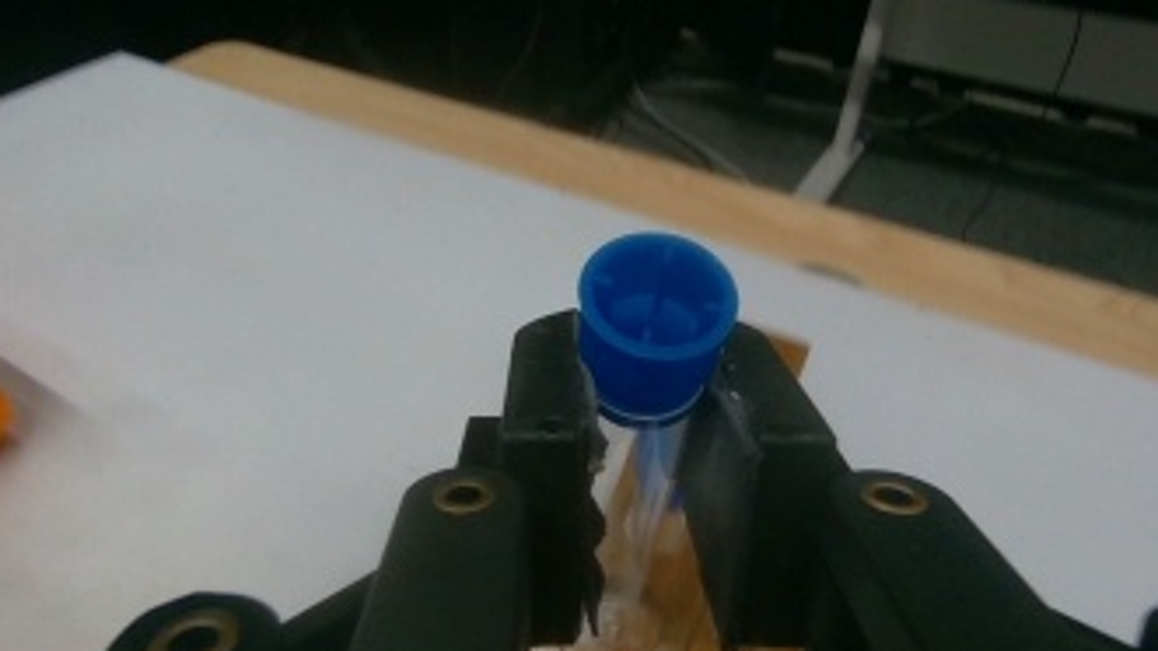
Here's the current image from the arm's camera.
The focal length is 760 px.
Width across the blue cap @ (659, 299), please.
Close to 14 mm.
